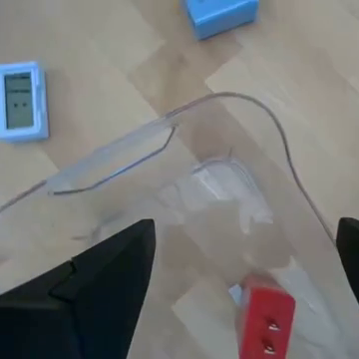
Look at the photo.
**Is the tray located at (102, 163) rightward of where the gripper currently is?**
no

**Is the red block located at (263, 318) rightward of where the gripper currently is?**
yes

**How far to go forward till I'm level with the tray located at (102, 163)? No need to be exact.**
16 centimetres

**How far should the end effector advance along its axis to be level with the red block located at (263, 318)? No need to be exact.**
6 centimetres

